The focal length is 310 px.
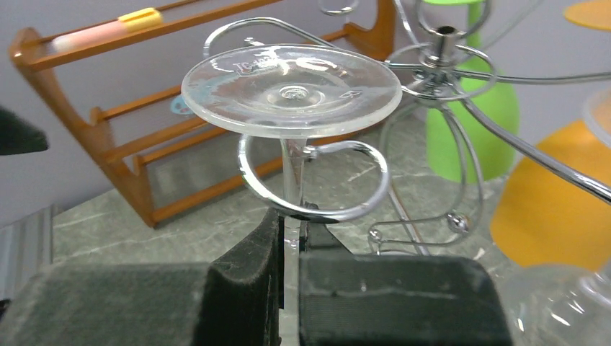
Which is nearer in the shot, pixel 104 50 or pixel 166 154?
pixel 104 50

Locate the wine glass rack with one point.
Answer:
(339,210)

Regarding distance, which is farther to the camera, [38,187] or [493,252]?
[38,187]

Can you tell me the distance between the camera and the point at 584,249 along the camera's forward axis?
0.669 feet

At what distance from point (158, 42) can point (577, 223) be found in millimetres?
604

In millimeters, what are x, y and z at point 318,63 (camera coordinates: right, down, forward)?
(3, -46, 133)

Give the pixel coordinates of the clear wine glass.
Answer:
[292, 90]

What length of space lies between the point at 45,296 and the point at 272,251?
0.057m

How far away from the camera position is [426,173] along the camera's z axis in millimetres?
541

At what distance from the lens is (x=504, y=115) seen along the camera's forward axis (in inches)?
9.73

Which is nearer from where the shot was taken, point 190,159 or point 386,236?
point 386,236

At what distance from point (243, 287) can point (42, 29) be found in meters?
0.599

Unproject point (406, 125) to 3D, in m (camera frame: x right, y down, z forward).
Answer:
(0.196, -0.095, 0.641)

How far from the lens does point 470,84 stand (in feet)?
0.806

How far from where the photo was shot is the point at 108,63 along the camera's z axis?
511 millimetres

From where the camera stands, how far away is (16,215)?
0.572 meters

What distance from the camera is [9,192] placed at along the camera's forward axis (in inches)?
21.45

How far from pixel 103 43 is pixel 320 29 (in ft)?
1.492

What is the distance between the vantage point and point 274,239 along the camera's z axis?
0.096m
